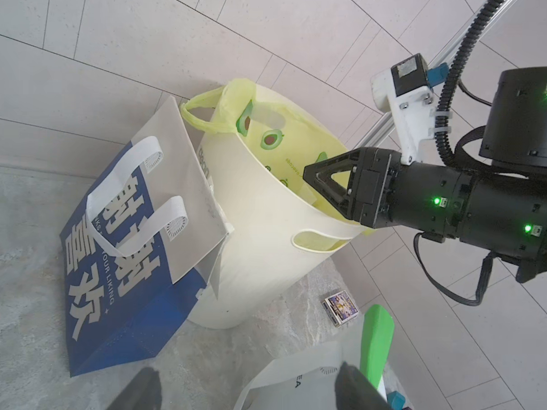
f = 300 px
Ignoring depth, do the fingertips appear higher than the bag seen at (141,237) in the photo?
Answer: No
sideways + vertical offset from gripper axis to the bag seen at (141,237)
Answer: Left by 11.3 centimetres / down by 8.1 centimetres
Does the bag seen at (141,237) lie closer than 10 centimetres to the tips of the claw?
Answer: No
